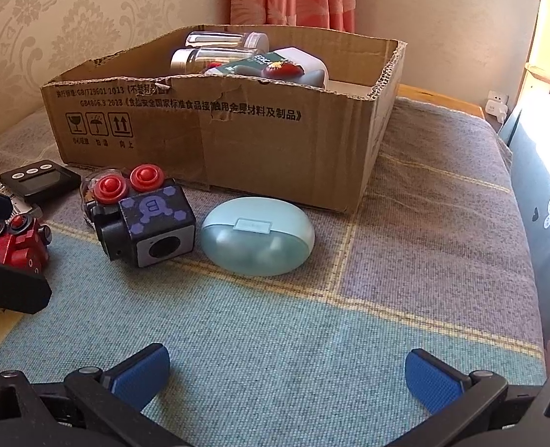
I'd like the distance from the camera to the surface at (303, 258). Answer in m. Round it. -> 0.18 m
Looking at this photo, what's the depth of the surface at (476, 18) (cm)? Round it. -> 106 cm
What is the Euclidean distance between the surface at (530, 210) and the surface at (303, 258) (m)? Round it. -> 0.91 m
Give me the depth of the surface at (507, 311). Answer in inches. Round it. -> 6 in
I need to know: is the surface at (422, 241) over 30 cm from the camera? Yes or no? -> no
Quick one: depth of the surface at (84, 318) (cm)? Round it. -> 16 cm
